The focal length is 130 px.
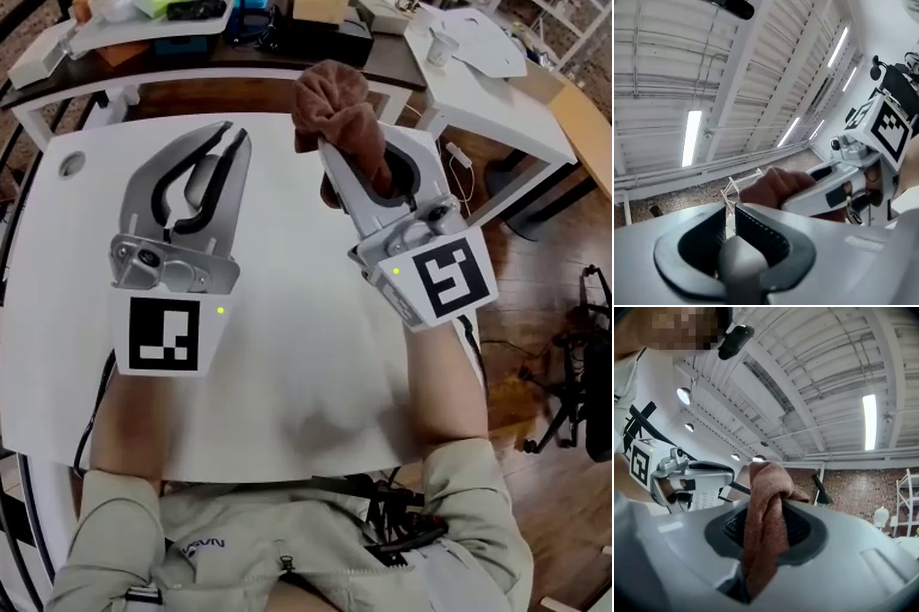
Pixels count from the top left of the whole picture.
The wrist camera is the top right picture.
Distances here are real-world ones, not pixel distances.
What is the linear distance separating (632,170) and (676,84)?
207.5cm

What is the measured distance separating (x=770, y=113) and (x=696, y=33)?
258.4 cm

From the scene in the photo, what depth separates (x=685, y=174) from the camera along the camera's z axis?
248.8cm

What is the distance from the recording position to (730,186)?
109.12 inches

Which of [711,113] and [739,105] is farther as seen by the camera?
[739,105]

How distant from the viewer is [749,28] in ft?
4.600

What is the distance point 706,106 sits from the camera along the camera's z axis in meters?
2.082

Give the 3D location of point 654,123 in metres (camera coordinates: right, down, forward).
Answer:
(-1.797, -0.465, 1.508)

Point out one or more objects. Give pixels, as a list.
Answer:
- remote control (743, 273)

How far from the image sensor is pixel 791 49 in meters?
2.485

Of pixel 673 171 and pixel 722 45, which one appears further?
pixel 673 171

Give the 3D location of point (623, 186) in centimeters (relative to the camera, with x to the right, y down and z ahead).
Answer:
(-253.3, 71.6, 138.2)

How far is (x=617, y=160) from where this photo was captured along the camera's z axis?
1.143 metres

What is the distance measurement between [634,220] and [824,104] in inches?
276.89

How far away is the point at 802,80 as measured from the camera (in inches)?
141.85

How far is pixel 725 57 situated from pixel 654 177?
264.1 centimetres

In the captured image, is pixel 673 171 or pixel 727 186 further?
pixel 727 186

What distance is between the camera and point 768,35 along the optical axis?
1.872 meters
